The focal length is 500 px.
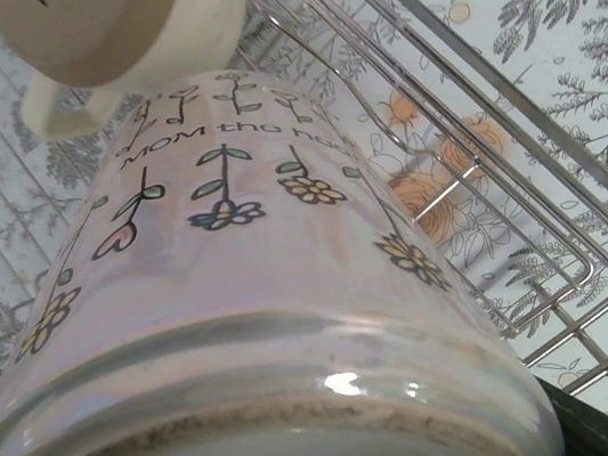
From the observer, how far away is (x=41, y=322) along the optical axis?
6.4cm

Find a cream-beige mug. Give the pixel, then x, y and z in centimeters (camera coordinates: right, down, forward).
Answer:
(105, 5), at (-7.4, -8.3, 17.4)

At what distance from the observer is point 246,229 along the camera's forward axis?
65 millimetres

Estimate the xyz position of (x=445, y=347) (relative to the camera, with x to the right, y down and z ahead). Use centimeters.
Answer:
(1.5, 1.3, 5.6)

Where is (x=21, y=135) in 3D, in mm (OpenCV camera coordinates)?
(-202, -66, 329)

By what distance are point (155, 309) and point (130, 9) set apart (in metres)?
0.16

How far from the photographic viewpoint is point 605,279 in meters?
0.23

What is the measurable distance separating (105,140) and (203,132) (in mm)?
239

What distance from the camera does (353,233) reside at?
6.9cm

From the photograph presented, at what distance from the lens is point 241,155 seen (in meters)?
0.09

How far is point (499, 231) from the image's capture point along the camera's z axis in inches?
9.65

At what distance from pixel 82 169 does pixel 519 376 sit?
31.0cm

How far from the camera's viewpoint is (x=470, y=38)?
24.0 cm

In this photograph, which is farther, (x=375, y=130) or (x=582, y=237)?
(x=375, y=130)

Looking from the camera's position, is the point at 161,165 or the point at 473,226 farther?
the point at 473,226

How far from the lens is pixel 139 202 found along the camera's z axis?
77 millimetres

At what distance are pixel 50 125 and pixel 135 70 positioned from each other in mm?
60
